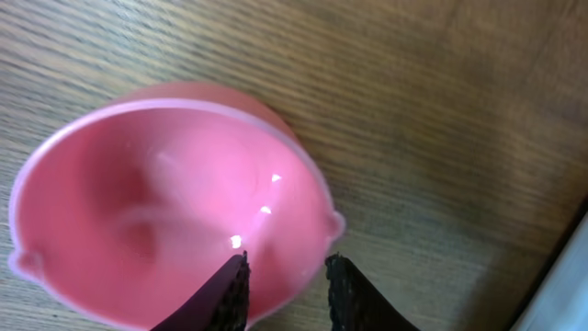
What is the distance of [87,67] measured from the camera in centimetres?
9.7

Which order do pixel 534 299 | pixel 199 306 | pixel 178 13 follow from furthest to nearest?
1. pixel 534 299
2. pixel 178 13
3. pixel 199 306

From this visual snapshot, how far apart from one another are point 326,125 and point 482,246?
0.087 metres

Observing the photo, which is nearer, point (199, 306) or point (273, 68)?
point (199, 306)

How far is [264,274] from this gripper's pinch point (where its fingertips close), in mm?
19

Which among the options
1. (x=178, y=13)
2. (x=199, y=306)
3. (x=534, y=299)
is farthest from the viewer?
(x=534, y=299)

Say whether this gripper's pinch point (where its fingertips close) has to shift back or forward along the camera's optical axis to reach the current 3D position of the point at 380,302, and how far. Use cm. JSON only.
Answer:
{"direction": "back", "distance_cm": 3.0}

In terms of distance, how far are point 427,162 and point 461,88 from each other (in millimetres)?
29

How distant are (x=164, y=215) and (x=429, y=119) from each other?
0.342 feet

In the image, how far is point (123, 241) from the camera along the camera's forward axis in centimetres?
10.7

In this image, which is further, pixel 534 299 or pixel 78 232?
pixel 534 299

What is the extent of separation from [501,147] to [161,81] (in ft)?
0.419

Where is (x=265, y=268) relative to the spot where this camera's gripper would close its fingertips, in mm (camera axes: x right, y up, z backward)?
(-10, -4, -15)

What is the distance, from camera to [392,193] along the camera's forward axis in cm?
11.6

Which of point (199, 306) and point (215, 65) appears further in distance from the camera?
point (215, 65)

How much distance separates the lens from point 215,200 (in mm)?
110

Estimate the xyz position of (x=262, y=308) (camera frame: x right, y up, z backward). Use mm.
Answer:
(-12, -51, -106)

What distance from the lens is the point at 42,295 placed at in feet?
0.383

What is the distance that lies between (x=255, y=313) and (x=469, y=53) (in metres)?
0.119

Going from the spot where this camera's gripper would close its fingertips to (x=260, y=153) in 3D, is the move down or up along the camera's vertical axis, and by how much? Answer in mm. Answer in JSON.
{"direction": "up", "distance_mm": 38}

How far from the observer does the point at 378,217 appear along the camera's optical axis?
0.390ft

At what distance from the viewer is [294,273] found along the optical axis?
107 millimetres

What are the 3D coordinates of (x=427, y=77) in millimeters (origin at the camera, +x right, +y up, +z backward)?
(47, 31, -106)

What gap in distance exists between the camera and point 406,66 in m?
0.104

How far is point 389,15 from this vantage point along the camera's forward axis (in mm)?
99

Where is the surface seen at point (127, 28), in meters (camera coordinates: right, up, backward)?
(-0.054, 0.044, -0.094)

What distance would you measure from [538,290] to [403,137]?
90mm
